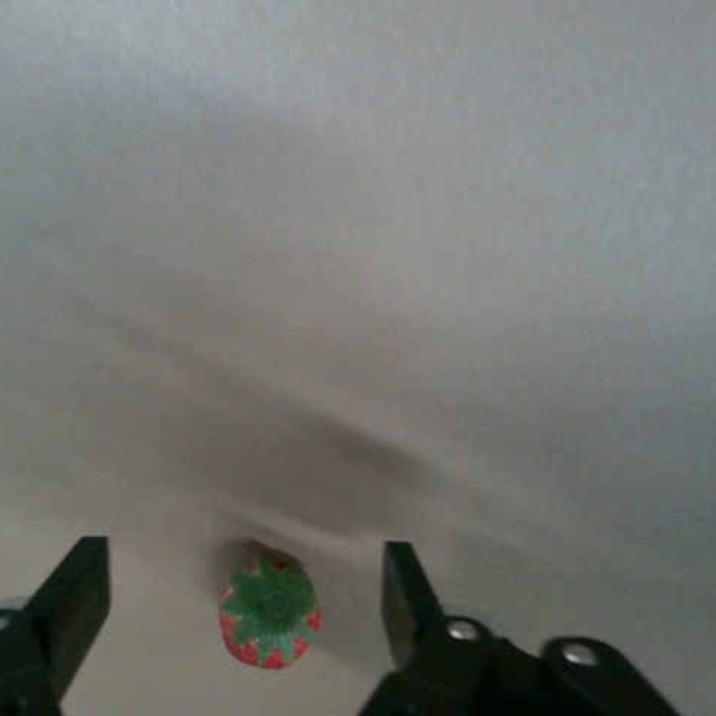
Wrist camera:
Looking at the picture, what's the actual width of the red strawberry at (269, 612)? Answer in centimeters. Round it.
3 cm
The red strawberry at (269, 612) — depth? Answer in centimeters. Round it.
17 cm
